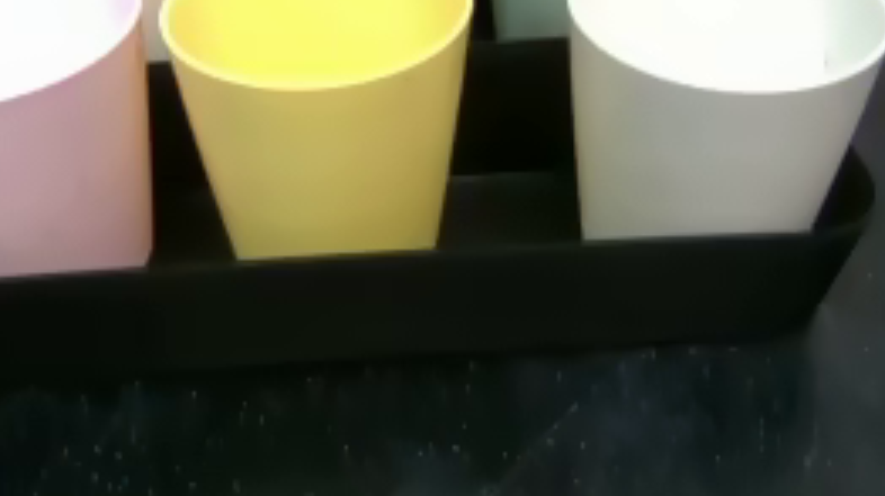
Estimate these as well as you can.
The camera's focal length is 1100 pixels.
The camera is 22 cm above the counter.
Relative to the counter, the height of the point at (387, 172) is 5 cm.
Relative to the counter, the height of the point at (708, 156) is 6 cm.
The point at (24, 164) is 7 cm above the counter.
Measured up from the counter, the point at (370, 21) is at 7 cm.
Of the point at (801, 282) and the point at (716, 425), the point at (716, 425) is lower.
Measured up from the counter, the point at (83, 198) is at 5 cm.
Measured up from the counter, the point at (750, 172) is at 6 cm.
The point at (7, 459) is 0 cm above the counter.
